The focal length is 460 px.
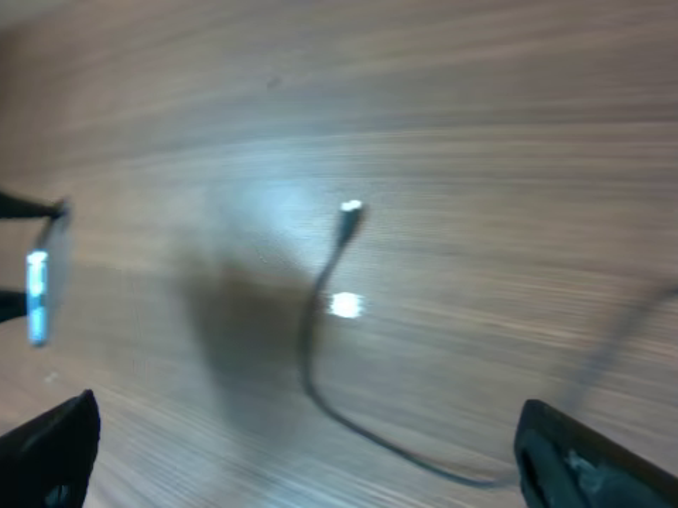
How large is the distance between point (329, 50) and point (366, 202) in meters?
0.156

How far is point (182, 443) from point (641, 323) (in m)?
0.397

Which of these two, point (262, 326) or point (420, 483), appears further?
point (262, 326)

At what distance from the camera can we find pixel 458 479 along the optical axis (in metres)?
0.324

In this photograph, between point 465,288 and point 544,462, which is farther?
point 465,288

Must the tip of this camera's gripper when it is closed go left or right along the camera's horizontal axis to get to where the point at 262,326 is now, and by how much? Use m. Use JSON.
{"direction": "left", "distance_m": 0.064}

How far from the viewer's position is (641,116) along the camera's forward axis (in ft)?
1.003

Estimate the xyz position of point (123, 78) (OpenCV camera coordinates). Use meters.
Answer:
(-0.278, -0.227, 0.570)

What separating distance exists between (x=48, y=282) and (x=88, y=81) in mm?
443

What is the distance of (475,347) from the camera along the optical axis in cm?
33.1

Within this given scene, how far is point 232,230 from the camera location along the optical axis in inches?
17.66

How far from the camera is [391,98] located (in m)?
0.389

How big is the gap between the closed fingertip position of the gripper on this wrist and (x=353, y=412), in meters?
0.286

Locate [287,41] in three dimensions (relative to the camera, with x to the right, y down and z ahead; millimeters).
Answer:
(-52, -212, 451)

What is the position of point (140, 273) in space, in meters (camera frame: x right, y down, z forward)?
(-0.225, 0.022, 0.503)

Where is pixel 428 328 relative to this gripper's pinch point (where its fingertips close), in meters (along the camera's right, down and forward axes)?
(0.073, 0.021, 0.254)

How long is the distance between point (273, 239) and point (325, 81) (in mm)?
154

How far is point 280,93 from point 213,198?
12.5cm

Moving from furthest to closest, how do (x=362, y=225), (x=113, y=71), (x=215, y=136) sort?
(x=113, y=71) > (x=215, y=136) > (x=362, y=225)

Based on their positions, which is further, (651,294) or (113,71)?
(113,71)

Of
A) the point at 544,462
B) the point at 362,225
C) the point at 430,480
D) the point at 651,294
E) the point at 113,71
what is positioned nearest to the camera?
the point at 544,462

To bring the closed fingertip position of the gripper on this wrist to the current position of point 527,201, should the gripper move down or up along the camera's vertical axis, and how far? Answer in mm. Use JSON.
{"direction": "up", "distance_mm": 72}

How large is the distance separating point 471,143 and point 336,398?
0.744 ft

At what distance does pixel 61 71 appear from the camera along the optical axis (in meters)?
0.645

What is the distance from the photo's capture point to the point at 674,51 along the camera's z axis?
303 mm

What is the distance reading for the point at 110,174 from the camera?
55.4 centimetres

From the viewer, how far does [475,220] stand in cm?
34.4
